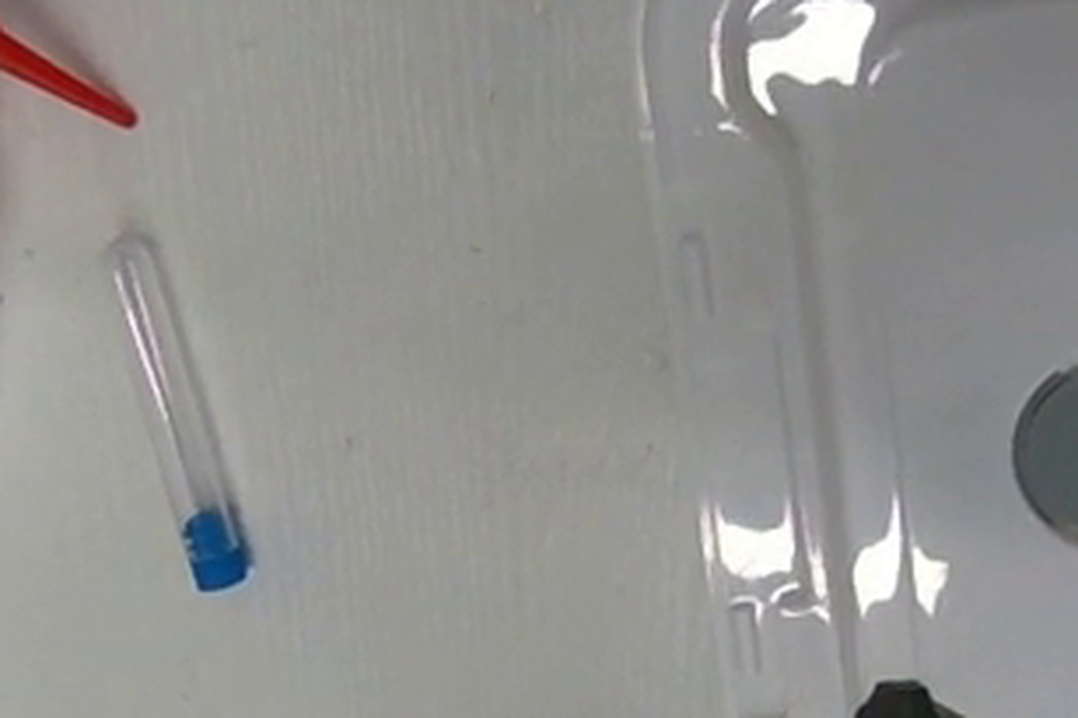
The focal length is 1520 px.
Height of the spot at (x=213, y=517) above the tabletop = 0.0 inches.
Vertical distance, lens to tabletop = 10.8 inches.
